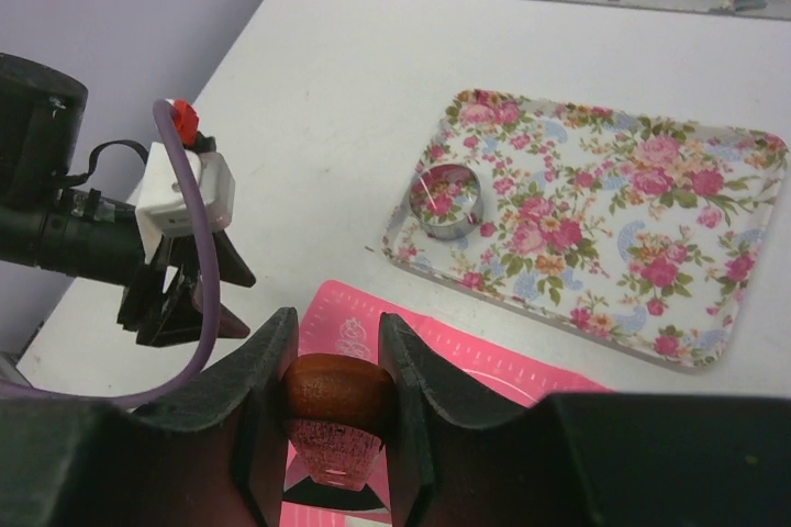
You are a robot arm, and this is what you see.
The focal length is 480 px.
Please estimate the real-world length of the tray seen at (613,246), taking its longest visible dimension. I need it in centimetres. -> 29.8 centimetres
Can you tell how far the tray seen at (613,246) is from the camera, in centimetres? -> 41.0 centimetres
